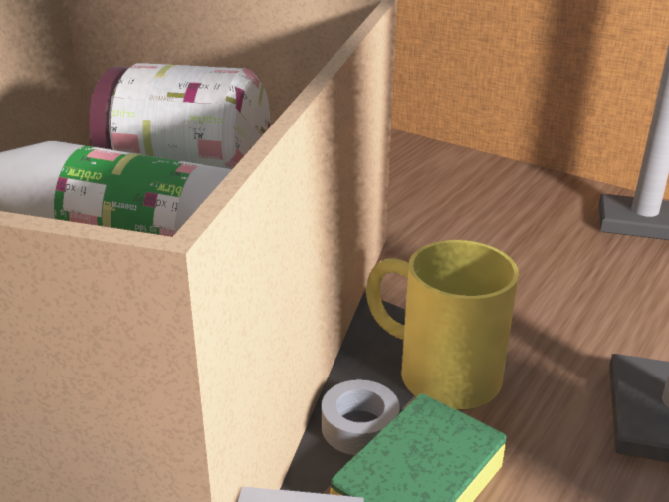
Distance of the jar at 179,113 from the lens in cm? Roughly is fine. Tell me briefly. The camera is 50cm from the jar at 179,113.
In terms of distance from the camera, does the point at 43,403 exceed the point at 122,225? No.
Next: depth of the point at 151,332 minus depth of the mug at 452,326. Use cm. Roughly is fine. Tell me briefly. That's about -19cm.
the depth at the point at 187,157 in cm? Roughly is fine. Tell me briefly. Roughly 51cm from the viewpoint.
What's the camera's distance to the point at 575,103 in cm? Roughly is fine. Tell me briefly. The depth is 83cm.
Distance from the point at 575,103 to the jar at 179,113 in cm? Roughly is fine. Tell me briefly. Around 48cm.
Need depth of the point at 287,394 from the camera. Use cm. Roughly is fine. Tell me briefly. Roughly 47cm.
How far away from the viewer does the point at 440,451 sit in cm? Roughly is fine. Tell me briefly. Somewhere near 48cm.
